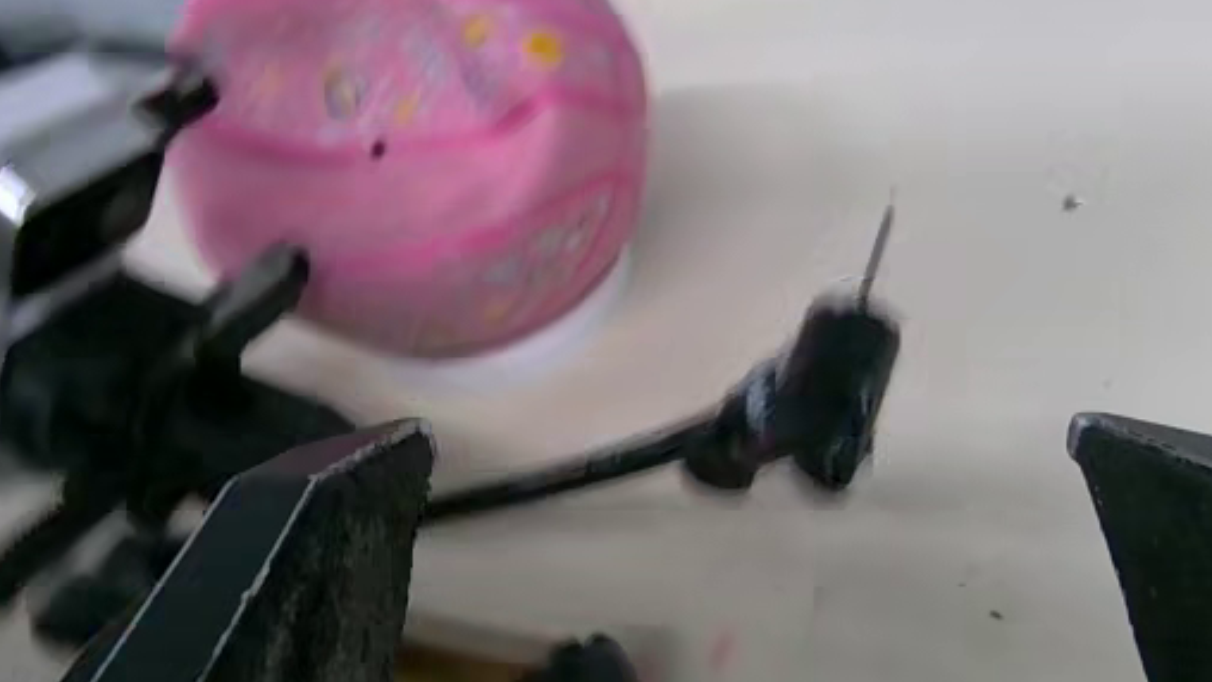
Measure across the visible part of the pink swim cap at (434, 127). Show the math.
Physical size ≈ 17.7 cm
Endpoints: (187, 4), (630, 225)
Size in the image = √((630 - 187)² + (225 - 4)²) = 495 px
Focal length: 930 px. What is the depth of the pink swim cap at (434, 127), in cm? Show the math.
Depth = focal length · physical size / size in the image = 930 · 17.7 / 495 = 33.3 cm
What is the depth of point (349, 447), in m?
0.085
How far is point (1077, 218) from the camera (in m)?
0.329
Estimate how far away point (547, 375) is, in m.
0.349
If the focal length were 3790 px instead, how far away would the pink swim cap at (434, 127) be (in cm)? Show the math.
Depth = focal length · physical size / size in the image = 3790 · 17.7 / 495 = 135.5 cm
